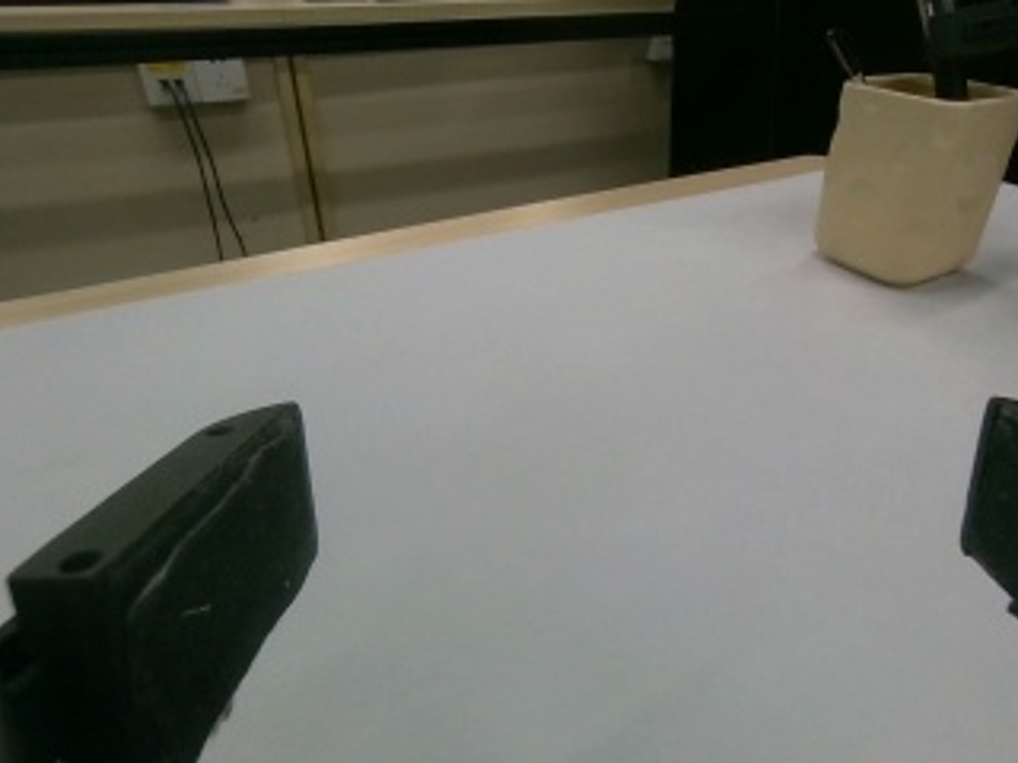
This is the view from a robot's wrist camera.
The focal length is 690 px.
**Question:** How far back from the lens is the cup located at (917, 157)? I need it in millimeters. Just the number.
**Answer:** 379

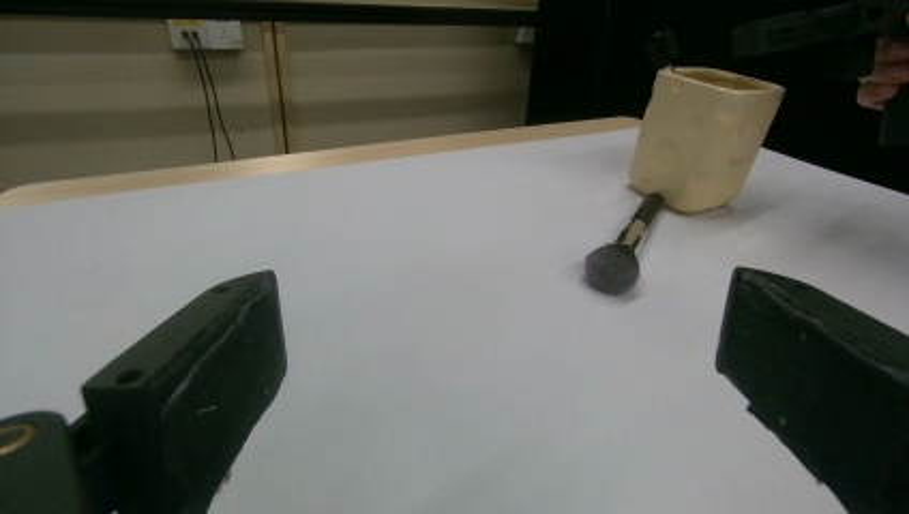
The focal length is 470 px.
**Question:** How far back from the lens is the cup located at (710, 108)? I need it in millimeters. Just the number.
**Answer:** 361

